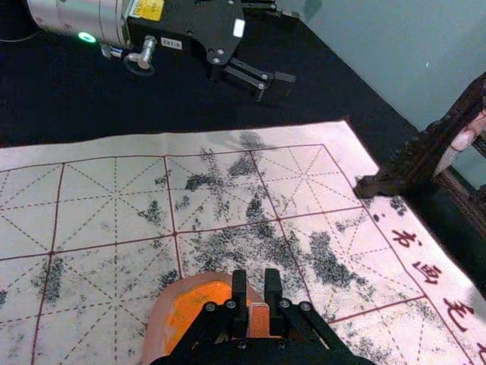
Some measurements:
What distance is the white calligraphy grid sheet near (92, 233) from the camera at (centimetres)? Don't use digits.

Twenty-five centimetres

